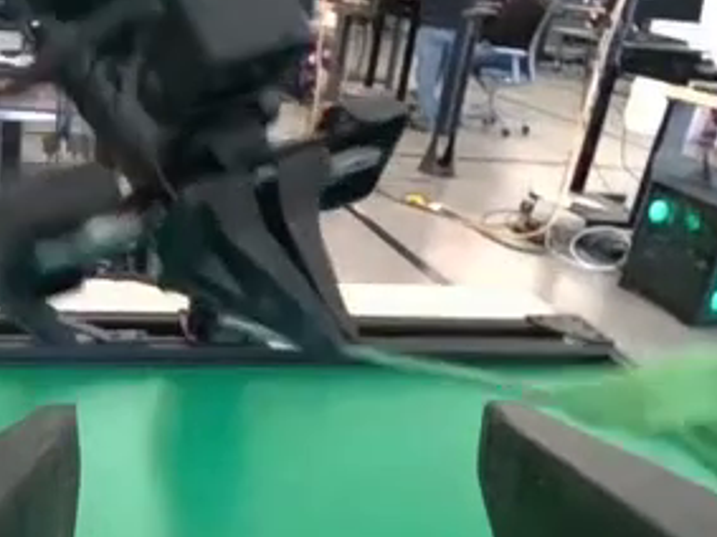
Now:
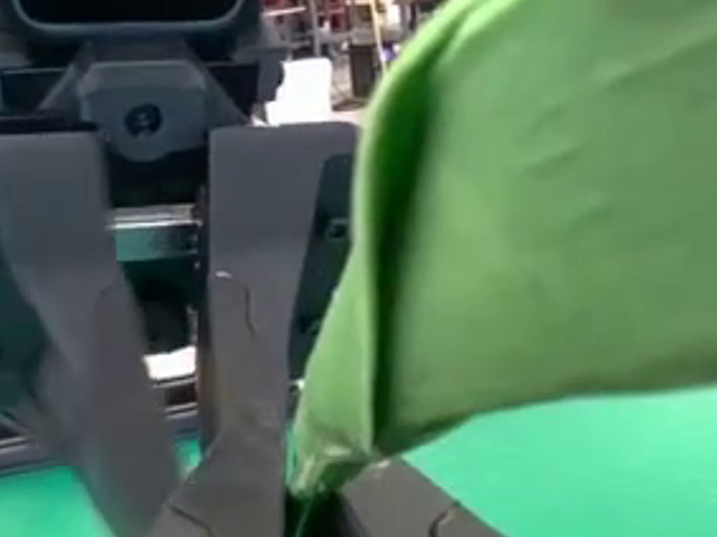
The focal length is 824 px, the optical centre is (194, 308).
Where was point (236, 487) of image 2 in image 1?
on the gripper
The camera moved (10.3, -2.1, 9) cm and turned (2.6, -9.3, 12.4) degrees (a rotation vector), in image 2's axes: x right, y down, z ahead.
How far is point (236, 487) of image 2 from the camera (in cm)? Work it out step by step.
In image 1: it moves with the camera, so can't triangulate
Estimated depth ≈ 7.9 cm
